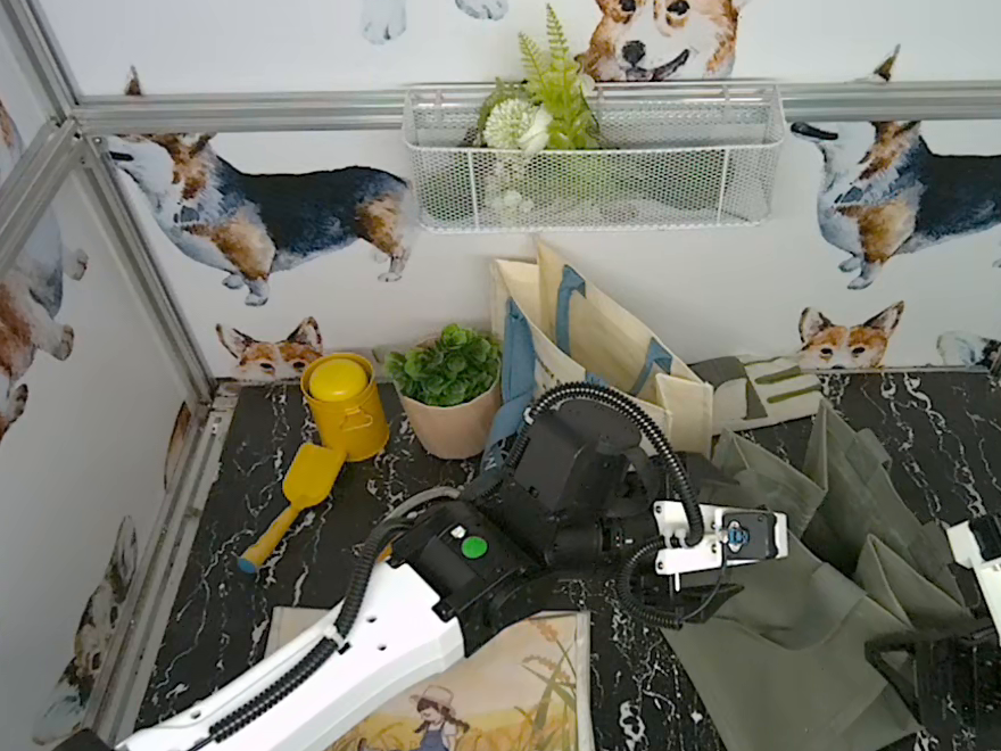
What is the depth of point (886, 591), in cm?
69.1
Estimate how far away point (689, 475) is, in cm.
62.1
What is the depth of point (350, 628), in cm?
47.3
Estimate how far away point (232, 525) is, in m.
1.082
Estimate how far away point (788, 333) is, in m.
1.236
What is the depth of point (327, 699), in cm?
45.0
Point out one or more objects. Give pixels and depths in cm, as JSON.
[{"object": "green succulent plant", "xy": [458, 365], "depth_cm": 105.0}]
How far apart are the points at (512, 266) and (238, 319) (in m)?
0.419
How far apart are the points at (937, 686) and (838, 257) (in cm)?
70.3
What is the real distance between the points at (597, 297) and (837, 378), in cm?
43.5
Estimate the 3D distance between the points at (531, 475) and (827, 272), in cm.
75.7
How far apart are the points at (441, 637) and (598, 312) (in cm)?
61.1
